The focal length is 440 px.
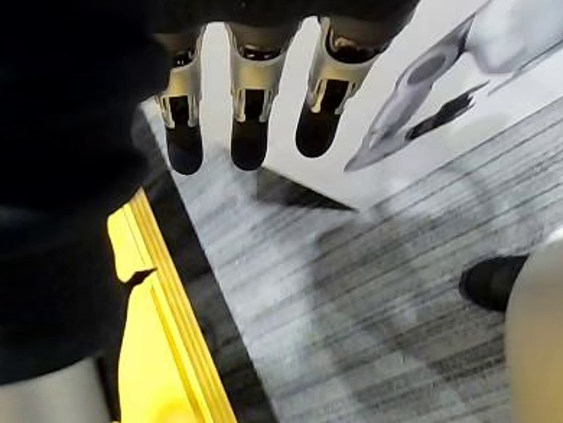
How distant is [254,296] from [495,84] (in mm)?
418

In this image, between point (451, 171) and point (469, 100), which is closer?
point (469, 100)

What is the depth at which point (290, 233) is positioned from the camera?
648mm

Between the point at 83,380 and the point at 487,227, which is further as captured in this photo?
the point at 487,227

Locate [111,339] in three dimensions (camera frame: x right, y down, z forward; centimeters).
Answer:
(-2.7, 2.0, 6.4)

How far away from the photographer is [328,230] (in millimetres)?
625

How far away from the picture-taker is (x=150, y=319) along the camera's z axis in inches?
18.69

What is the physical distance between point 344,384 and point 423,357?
0.112 meters

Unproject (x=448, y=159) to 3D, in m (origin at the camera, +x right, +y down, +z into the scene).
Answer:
(0.196, -0.061, 0.560)

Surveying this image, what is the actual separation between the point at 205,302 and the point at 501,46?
0.534 meters

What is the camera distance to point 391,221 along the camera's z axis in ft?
1.940

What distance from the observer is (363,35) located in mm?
96

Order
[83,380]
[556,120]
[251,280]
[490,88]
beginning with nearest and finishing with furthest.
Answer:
[83,380]
[490,88]
[556,120]
[251,280]

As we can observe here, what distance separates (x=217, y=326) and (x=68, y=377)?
660 mm

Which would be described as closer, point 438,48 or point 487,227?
point 438,48

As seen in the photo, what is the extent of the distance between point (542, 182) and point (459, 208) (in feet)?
0.279

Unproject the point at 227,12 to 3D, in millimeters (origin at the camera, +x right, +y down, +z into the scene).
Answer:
(-8, -30, 67)

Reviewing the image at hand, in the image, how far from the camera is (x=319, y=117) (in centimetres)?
14.7

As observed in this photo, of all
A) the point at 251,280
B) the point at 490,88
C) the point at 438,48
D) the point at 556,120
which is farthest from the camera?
the point at 251,280

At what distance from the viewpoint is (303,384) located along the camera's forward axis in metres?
0.624

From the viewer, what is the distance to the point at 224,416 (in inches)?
19.07

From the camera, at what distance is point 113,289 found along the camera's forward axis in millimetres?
65

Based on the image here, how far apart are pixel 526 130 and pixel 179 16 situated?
0.563m
